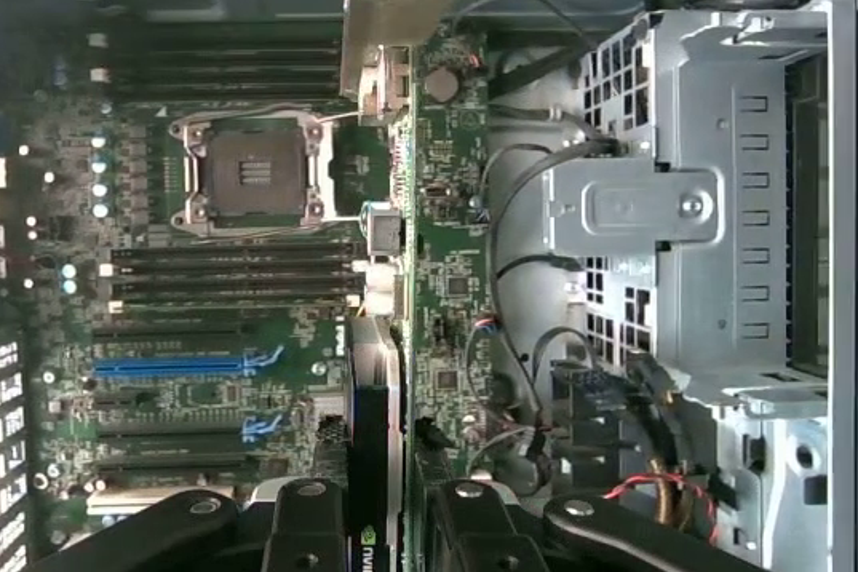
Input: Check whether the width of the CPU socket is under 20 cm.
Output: yes
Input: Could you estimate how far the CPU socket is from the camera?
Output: 38.1 cm
